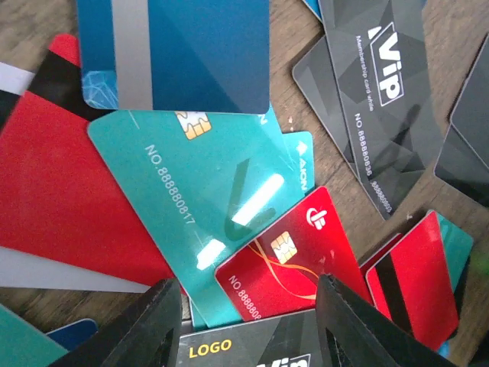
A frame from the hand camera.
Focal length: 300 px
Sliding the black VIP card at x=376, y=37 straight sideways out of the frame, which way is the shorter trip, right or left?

right

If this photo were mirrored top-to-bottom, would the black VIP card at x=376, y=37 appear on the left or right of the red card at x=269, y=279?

right

